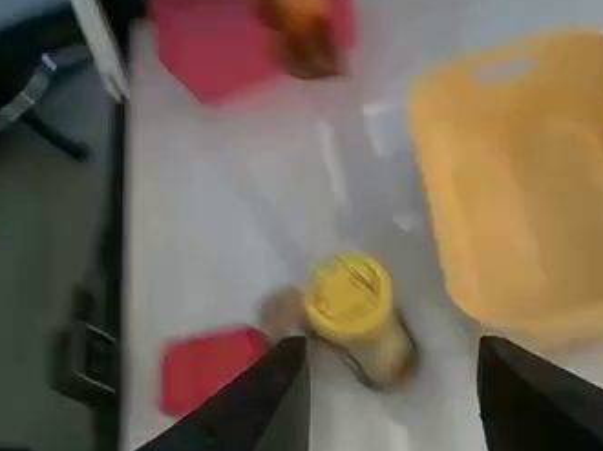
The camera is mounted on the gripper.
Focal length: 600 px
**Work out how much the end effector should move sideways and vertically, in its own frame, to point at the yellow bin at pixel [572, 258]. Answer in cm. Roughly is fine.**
Aligning the claw with the yellow bin at pixel [572, 258] in the tool frame takes 14 centimetres right and 9 centimetres down.

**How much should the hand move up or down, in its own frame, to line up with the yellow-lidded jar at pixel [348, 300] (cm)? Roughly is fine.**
The TCP, moving up or down in the gripper's frame to center on the yellow-lidded jar at pixel [348, 300], needs to go 7 centimetres down.

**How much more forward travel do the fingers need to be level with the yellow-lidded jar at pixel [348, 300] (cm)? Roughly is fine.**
19 centimetres along the approach axis.

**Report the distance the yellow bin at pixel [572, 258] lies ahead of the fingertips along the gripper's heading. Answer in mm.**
Something like 282 millimetres.

